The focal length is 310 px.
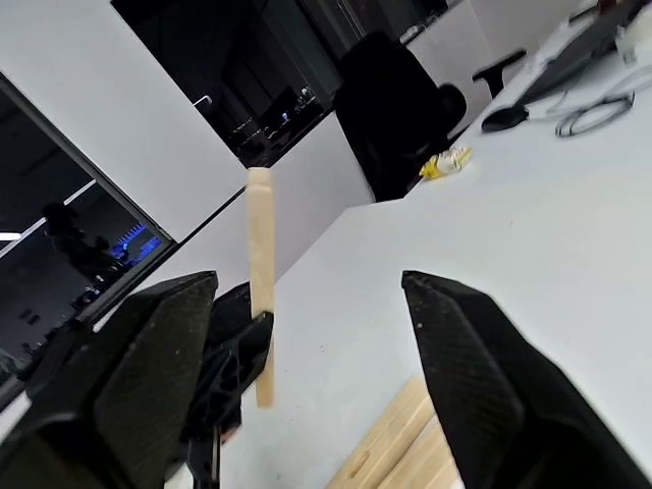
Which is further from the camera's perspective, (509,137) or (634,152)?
(509,137)

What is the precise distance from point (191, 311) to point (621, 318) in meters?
0.35

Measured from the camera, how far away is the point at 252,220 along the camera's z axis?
12.9 cm

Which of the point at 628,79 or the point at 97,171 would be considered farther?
the point at 97,171

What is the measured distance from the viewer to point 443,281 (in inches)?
3.37

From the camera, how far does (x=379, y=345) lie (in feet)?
1.39

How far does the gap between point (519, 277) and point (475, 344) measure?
0.36m

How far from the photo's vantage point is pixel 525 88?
2.437 feet

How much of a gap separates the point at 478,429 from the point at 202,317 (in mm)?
75

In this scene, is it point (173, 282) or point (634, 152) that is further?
point (634, 152)

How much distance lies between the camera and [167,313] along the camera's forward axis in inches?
2.87

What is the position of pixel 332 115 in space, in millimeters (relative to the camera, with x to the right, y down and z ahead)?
(75, -727, 1538)

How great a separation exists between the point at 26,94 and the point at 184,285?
1477mm

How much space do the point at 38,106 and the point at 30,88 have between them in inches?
2.48

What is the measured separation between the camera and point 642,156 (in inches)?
14.74

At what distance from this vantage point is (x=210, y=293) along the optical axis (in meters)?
0.10

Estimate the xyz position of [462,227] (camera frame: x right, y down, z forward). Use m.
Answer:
(0.234, -0.056, 0.502)

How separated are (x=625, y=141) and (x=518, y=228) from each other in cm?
18.5

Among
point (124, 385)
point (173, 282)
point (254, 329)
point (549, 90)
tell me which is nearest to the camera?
point (124, 385)

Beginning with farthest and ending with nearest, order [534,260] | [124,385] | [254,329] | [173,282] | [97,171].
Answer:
[97,171] > [534,260] > [254,329] > [173,282] > [124,385]

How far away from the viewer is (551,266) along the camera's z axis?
346 millimetres

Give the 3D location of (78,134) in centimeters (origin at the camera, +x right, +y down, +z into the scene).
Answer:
(-86.4, -46.1, 112.0)

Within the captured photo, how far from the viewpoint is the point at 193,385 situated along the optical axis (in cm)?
8.5
